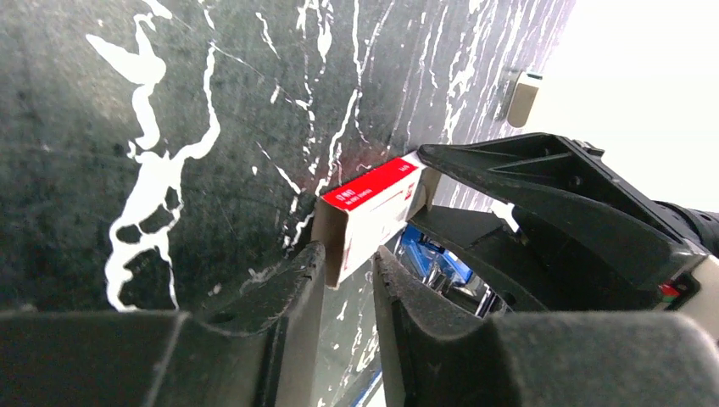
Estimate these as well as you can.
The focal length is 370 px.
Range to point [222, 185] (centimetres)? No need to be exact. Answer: 10 cm
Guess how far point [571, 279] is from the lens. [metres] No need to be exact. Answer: 0.19 m
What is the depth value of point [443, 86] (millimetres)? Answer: 213 mm
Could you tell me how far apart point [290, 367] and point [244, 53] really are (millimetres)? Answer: 70 mm
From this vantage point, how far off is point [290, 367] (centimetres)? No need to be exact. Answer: 7 cm
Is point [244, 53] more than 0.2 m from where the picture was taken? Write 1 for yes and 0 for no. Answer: 0
